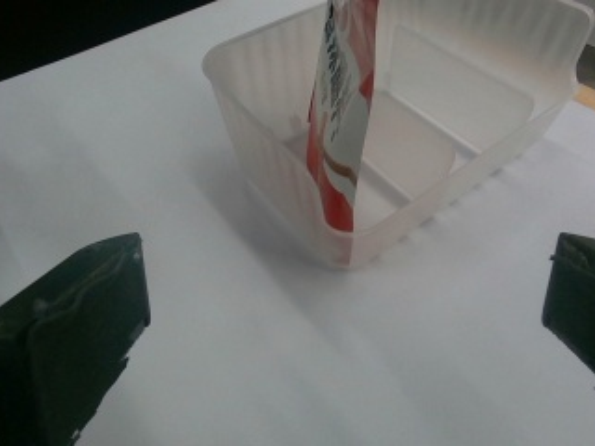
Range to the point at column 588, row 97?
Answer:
Somewhere near 37.5 centimeters.
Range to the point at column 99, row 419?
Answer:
Somewhere near 21.2 centimeters.
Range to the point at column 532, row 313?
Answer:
Somewhere near 23.2 centimeters.
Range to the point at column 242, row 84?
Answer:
Somewhere near 27.0 centimeters.
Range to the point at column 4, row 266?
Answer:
Somewhere near 27.1 centimeters.
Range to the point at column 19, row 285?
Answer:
Somewhere near 26.2 centimeters.
